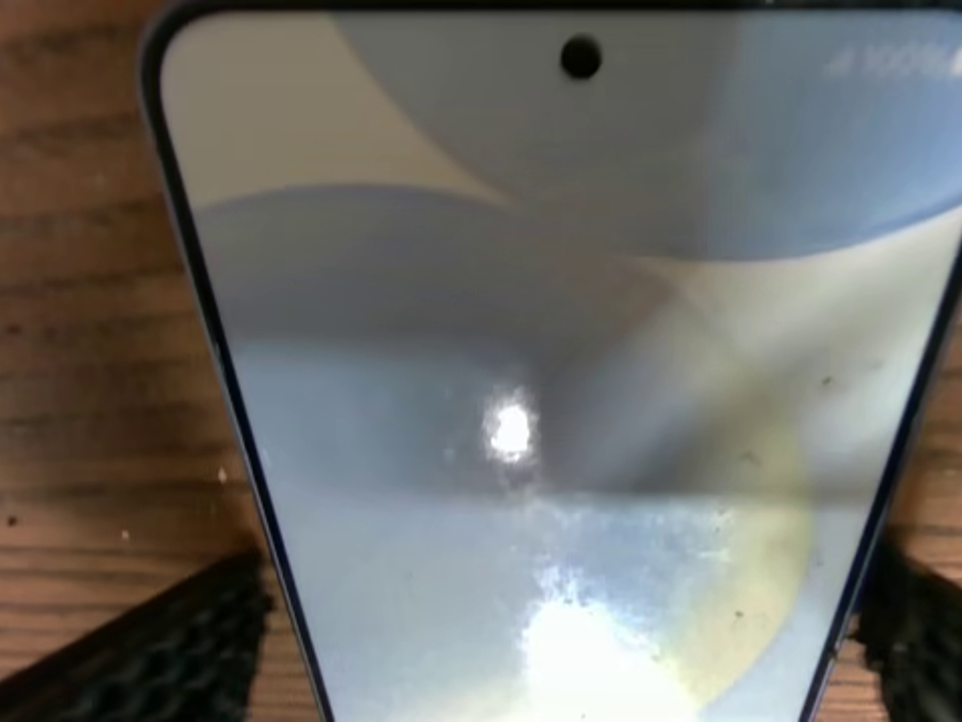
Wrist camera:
EE vertical move in image to aim at the phone at (578, 229): up
the phone at (578, 229) offset from gripper (L/R) (meters; positive means right): 0.004
